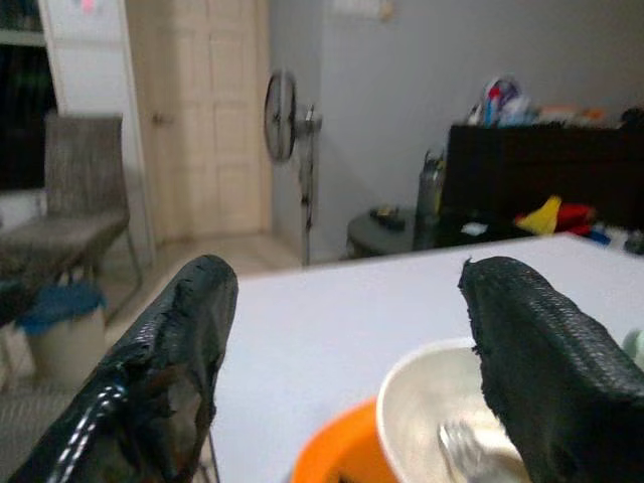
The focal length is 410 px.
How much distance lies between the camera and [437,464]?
0.246m

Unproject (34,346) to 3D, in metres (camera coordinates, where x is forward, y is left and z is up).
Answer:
(1.070, 0.762, -0.286)

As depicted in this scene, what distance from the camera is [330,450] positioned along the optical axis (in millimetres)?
263

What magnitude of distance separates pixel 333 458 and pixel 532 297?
22.8 cm

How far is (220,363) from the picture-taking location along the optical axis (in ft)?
0.287

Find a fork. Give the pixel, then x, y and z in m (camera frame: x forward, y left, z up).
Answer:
(458,443), at (0.254, -0.085, -0.128)

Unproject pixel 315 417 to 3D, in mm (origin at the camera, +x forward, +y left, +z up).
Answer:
(329, 6, -145)

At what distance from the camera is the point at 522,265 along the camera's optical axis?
0.278ft

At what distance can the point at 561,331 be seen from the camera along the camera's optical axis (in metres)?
0.067

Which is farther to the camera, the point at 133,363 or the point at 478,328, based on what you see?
the point at 478,328

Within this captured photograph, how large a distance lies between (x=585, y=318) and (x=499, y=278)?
0.060ft

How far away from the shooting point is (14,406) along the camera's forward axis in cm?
91.6

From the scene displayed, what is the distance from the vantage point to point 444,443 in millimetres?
255

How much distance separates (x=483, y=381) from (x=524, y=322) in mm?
28

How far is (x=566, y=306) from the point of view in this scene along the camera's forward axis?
71 millimetres

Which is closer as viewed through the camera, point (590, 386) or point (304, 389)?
point (590, 386)
